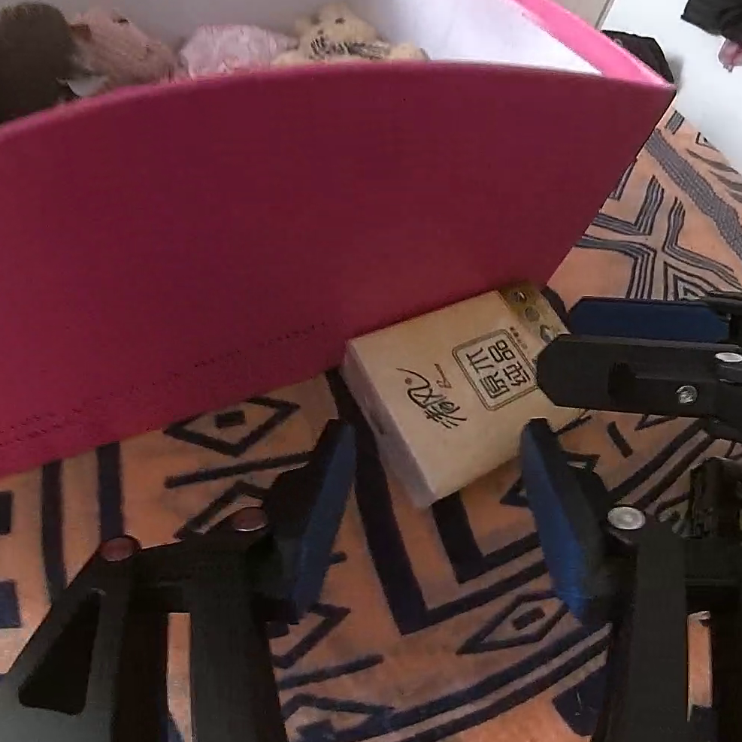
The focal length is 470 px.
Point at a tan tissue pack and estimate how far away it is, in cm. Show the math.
Position in the image: (461, 386)
Opposite edges: (435, 312), (505, 462)
Apparent size = √((505 − 435)² + (462 − 312)²) = 166 px
True size ≈ 5.0 cm
Depth = focal length × true size / apparent size = 470 × 5.0 / 166 = 14.2 cm
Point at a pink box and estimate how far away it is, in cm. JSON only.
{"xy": [198, 235], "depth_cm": 7.4}
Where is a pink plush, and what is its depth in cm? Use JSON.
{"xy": [115, 47], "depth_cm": 15.6}
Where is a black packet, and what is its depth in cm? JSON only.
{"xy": [739, 506], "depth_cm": 13.8}
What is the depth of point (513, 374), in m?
0.139
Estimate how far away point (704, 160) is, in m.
0.363
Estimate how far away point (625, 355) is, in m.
0.104
